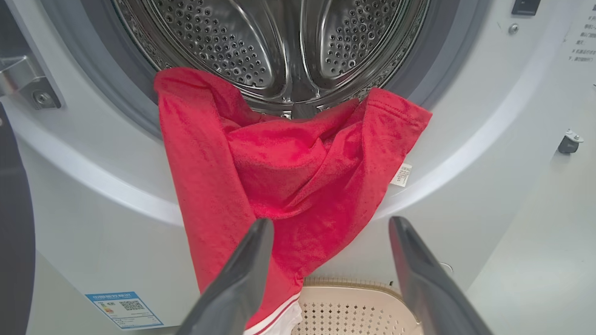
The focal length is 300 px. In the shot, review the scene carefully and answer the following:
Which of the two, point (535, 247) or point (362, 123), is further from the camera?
point (535, 247)

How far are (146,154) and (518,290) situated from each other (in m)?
0.670

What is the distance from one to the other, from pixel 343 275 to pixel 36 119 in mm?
354

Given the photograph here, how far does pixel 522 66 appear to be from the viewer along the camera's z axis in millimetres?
249

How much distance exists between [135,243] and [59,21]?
0.217m

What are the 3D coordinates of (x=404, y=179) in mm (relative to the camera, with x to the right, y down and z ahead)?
(116, 13, 314)

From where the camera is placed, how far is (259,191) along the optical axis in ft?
0.939

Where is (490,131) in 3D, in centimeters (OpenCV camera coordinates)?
(19.1, -3.6, 27.9)

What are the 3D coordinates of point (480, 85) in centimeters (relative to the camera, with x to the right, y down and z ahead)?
(16.7, -7.6, 26.2)

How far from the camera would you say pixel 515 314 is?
19.00 inches

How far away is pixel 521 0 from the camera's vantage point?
22.1 centimetres

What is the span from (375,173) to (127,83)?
221 millimetres

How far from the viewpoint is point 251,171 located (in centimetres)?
27.6

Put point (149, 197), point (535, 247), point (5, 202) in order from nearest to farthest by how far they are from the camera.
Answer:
point (5, 202) < point (149, 197) < point (535, 247)

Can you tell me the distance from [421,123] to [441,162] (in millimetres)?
67

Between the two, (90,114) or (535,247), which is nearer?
(90,114)

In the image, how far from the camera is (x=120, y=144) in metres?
0.284

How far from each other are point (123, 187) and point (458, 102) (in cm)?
33.6

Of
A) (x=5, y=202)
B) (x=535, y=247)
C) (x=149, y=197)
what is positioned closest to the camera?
(x=5, y=202)

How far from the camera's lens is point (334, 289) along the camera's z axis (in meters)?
0.373

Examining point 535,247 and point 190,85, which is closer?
point 190,85

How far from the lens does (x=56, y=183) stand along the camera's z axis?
0.299 m

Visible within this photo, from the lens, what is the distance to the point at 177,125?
258 millimetres
